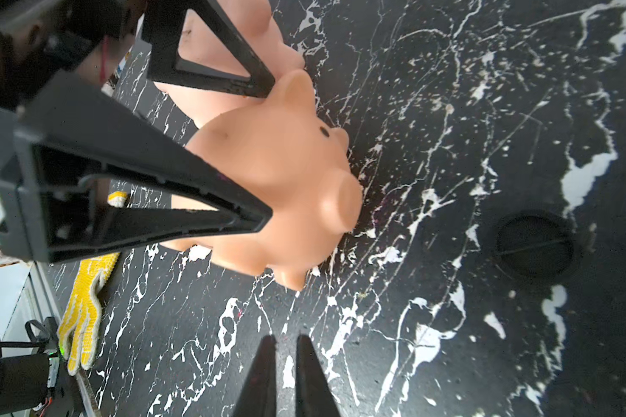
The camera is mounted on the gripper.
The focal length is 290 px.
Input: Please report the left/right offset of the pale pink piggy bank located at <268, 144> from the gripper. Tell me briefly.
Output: About 0.010 m left.
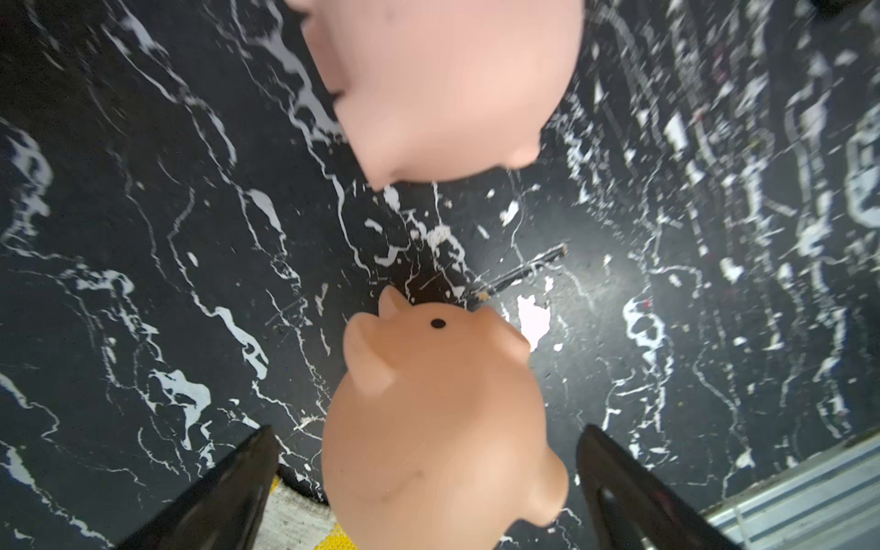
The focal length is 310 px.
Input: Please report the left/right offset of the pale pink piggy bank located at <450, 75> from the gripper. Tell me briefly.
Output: About 0.006 m right.
